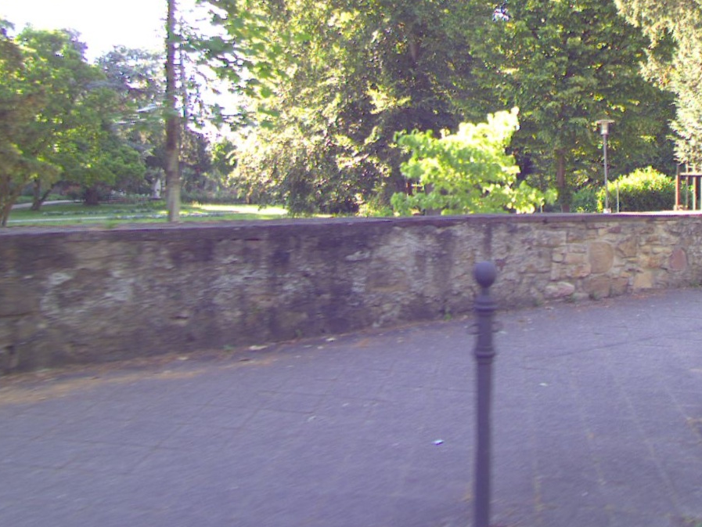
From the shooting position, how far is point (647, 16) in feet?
52.6

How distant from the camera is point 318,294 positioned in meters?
6.29

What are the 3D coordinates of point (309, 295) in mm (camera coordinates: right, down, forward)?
(-306, 234, 6262)

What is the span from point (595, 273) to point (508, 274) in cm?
129

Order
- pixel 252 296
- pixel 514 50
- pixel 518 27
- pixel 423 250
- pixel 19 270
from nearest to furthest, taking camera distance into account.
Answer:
pixel 19 270 < pixel 252 296 < pixel 423 250 < pixel 518 27 < pixel 514 50

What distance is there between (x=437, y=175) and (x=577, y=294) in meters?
2.85

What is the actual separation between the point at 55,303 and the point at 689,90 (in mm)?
13326

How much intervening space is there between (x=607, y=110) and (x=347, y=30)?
13.1 metres

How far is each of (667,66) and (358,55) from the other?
15.5m

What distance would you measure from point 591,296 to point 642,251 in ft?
3.24

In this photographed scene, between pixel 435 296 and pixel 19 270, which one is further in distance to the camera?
pixel 435 296

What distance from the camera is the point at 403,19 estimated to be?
86.9ft

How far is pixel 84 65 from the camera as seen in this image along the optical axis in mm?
39223

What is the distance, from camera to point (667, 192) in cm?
2721

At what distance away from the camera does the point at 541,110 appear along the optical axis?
76.1 ft

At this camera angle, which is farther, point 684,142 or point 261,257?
point 684,142

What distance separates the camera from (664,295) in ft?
26.5

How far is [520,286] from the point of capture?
24.6 ft

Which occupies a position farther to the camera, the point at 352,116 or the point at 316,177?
the point at 316,177

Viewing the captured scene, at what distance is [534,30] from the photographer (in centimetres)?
2607

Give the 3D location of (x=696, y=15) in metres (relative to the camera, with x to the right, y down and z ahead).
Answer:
(6.58, -4.51, 13.83)

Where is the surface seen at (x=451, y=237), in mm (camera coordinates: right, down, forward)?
(923, -226, 6977)

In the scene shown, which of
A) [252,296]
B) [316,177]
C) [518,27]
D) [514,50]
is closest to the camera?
[252,296]
